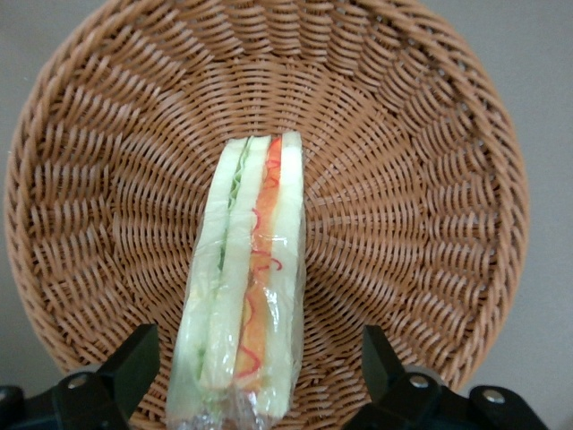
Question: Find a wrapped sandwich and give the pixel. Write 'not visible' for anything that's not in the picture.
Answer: (x=246, y=287)

